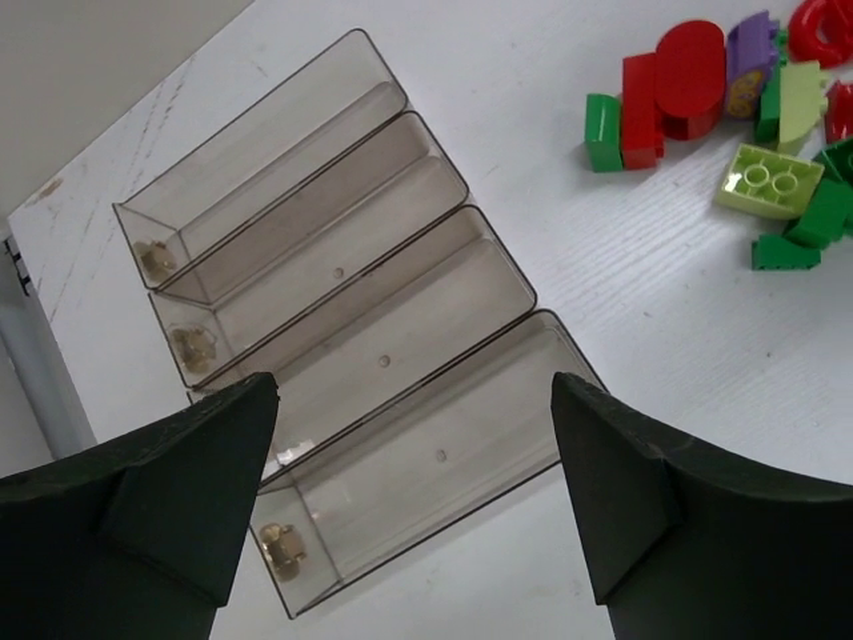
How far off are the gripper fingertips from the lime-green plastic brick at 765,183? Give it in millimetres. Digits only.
281
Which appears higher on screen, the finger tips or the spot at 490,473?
the finger tips
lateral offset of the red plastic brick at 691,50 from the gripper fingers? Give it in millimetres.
right by 165
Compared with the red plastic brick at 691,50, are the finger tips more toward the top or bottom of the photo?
bottom
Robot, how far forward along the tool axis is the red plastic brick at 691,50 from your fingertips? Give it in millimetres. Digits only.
245
